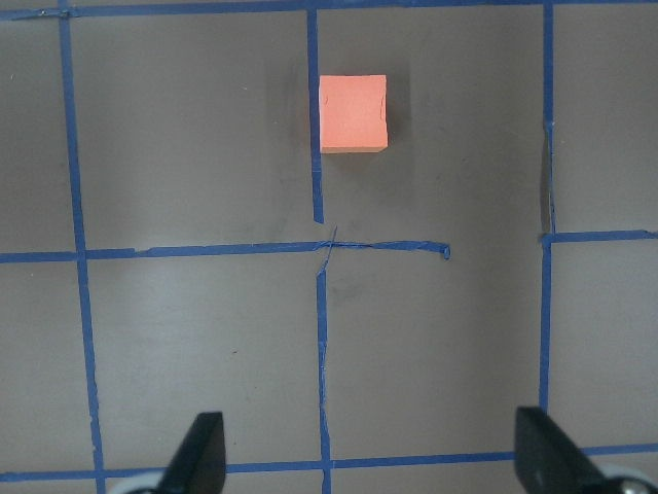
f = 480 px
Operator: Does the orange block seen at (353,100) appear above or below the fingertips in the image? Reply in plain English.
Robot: In the image, the orange block seen at (353,100) is above the fingertips.
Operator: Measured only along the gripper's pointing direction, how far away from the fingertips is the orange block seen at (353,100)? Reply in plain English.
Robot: Looking down the gripper's axis, the fingertips are behind the orange block seen at (353,100) by 11.2 inches.
